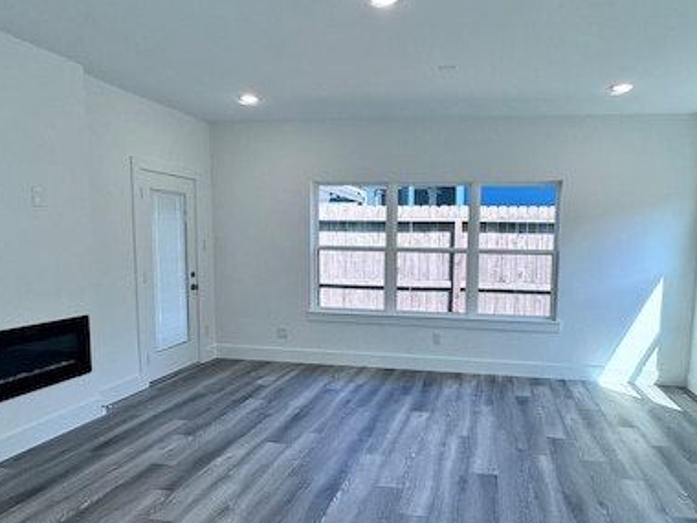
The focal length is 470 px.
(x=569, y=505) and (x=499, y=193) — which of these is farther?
(x=499, y=193)

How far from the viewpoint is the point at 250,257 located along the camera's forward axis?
5.46 metres

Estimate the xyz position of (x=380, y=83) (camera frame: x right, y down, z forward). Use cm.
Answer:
(29, -138, 375)

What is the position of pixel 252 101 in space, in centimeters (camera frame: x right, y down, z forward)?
(-81, -142, 448)

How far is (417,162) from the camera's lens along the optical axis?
4.86 metres

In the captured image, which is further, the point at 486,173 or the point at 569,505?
the point at 486,173

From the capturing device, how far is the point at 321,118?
5053mm

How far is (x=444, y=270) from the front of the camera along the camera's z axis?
495 cm

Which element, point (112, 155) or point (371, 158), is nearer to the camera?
point (112, 155)

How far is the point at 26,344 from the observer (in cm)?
338

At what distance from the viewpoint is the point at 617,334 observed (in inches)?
169

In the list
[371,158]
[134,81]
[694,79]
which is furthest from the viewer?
[371,158]

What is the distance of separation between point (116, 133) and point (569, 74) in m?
3.63

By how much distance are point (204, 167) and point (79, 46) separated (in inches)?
80.9

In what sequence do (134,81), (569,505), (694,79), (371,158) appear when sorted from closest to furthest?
(569,505)
(694,79)
(134,81)
(371,158)

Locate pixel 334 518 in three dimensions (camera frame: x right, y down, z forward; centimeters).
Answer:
(-5, 130, 233)

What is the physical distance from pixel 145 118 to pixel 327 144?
66.0 inches

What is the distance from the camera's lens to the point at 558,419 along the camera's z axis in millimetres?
3448

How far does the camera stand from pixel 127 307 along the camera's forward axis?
4.33 meters

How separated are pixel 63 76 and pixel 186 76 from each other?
780 millimetres

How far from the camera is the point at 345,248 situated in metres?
5.27

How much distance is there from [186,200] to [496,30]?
3580 mm

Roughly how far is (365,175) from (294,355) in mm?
2147
